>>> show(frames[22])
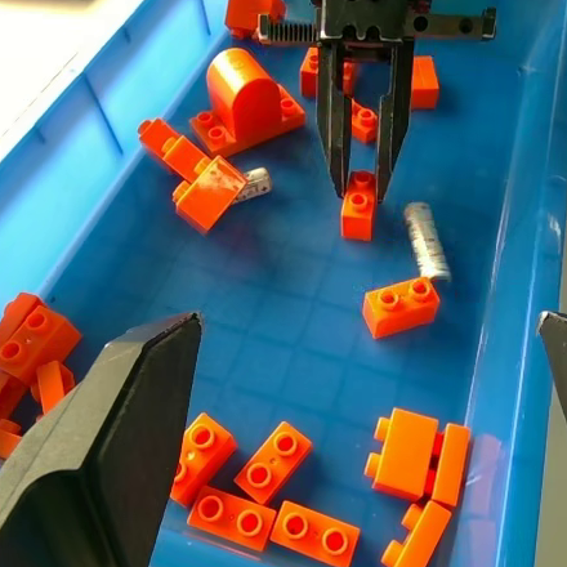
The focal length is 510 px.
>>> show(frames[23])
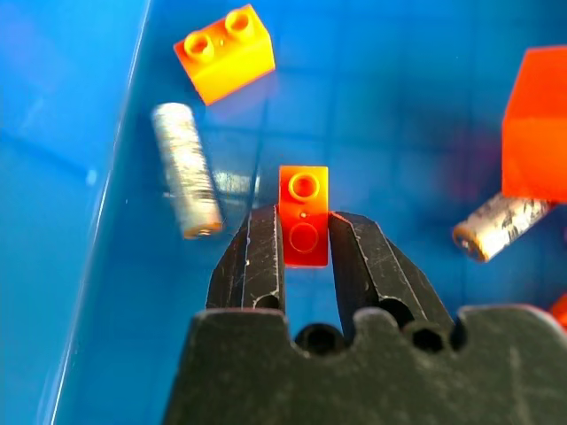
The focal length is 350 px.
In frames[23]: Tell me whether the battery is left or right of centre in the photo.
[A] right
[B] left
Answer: B
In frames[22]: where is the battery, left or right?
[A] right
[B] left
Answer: A
